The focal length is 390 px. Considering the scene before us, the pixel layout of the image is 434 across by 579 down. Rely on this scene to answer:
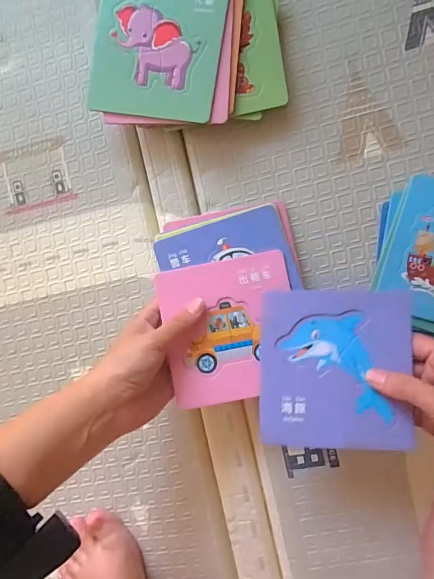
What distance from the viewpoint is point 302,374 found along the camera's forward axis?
312mm

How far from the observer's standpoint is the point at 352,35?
1.177 ft

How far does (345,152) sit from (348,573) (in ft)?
1.346

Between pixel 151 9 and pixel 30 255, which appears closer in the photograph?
pixel 151 9

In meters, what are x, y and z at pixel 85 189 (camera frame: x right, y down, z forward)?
(-0.137, -0.104, 0.402)

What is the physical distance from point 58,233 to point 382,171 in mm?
331

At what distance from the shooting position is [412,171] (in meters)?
0.360

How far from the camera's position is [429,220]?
34.9 centimetres

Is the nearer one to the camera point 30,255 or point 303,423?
point 303,423

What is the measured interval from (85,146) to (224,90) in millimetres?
157

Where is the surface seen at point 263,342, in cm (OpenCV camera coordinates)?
(3.9, 4.4, 31.8)

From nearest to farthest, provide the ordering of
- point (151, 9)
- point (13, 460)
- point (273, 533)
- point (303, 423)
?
point (13, 460)
point (303, 423)
point (151, 9)
point (273, 533)

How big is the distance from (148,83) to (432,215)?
0.939ft

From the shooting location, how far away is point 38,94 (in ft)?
1.321

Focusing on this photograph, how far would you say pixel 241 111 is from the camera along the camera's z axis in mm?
357

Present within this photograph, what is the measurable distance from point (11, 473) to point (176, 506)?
215mm

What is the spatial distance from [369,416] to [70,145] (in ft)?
1.258

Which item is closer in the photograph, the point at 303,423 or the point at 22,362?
the point at 303,423

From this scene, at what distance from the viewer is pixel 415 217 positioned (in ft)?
1.154

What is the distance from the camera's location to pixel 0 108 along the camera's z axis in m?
0.408

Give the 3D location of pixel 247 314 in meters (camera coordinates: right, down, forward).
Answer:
(0.027, 0.023, 0.347)

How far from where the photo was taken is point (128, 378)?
0.305 m

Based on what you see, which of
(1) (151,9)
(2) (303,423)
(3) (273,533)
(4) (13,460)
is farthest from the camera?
(3) (273,533)
